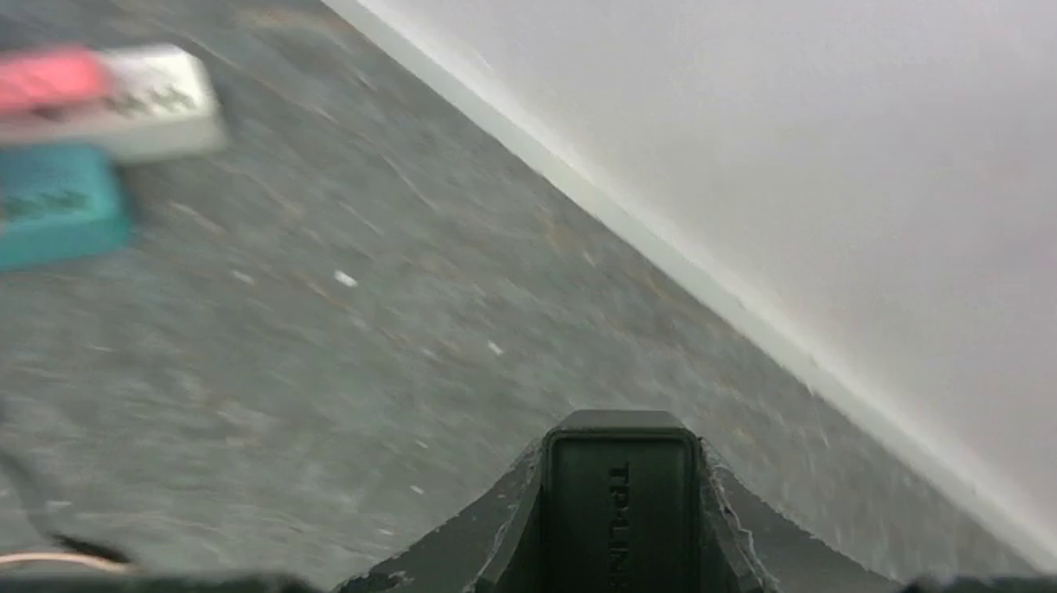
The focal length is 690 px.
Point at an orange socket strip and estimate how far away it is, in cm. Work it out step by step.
Pixel: (56, 75)
Endpoints: (27, 53), (35, 107)
Size in the image = sqrt((35 - 27)^2 + (107 - 53)^2) = 55 px
Real size ≈ 2.7 cm
Distance = focal length * real size / size in the image = 690 * 2.7 / 55 = 33.9 cm
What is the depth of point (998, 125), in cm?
31.5
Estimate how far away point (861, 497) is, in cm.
45.3
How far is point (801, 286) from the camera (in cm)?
45.9
